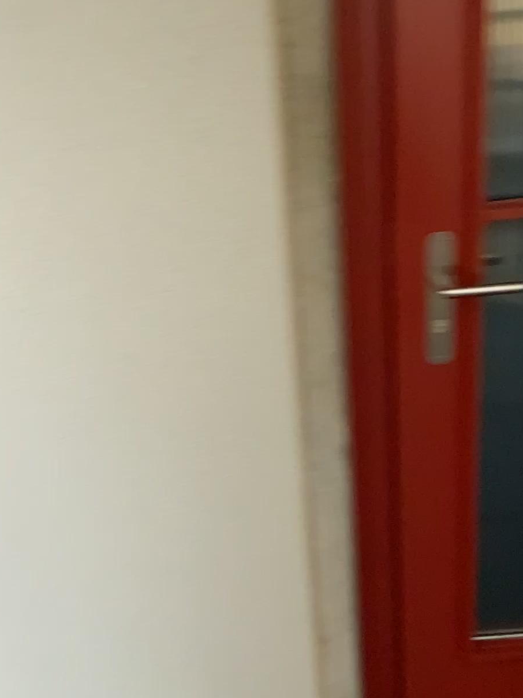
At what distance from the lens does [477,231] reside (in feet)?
4.85

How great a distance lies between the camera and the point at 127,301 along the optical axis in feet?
4.70

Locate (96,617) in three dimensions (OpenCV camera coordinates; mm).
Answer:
(-303, 496, 1679)

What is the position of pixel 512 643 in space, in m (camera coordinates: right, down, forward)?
(0.49, 0.58, 1.85)

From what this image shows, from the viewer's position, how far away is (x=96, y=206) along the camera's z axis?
137cm

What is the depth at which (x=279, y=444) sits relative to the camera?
61.2 inches

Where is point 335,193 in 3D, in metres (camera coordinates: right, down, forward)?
(0.12, -0.25, 1.47)

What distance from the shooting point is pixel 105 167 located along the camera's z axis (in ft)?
4.42

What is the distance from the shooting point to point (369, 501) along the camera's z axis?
66.4 inches

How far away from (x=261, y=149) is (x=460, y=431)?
0.61m

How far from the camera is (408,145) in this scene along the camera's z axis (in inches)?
56.0

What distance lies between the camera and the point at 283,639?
173 centimetres

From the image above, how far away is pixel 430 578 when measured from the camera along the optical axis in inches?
69.1

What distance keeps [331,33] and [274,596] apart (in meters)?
0.98

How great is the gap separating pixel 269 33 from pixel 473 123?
35 cm

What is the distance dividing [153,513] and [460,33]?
0.92 metres
